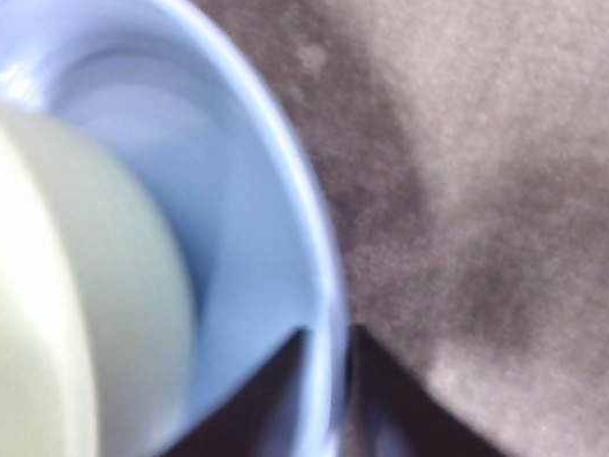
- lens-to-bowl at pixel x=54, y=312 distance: 9.7 cm.
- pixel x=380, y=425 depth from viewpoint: 8.4 cm.
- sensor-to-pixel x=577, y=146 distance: 10.4 cm.
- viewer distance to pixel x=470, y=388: 12.2 cm.
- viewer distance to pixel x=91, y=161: 12.1 cm.
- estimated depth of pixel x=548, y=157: 10.7 cm.
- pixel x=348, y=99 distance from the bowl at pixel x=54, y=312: 8.0 cm.
